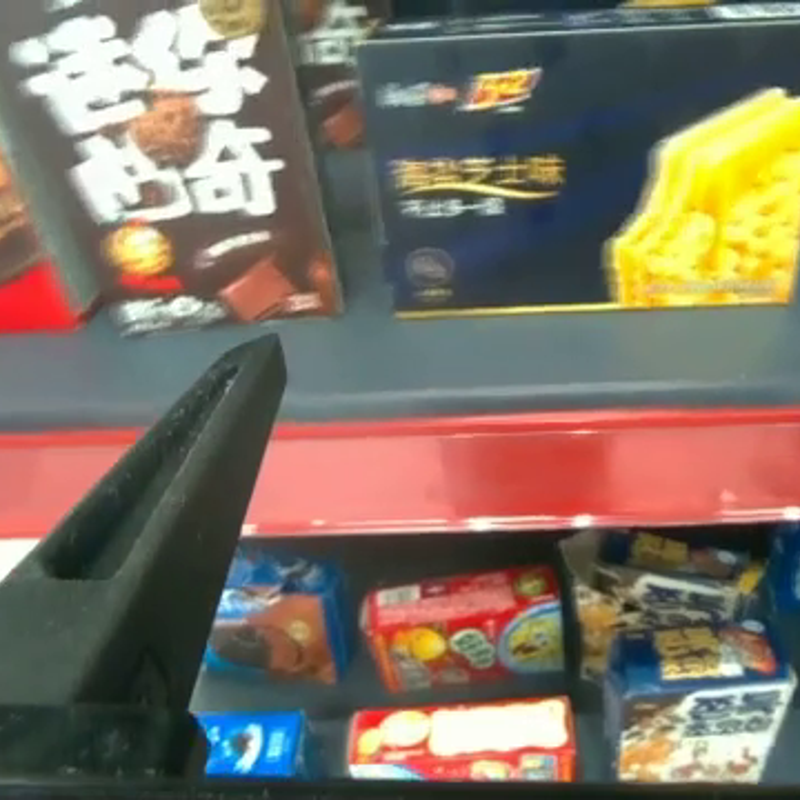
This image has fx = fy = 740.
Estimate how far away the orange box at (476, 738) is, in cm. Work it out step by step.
Actual size ~ 14.6 cm
Opposite edges: (350, 738), (574, 738)
Size in pixels = 574 - 350 = 224 px
Depth = focal length * actual size / size in pixels = 740 * 14.6 / 224 = 48.2 cm
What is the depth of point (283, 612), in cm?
55.3
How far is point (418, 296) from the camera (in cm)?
29.1
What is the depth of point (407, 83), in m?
0.242
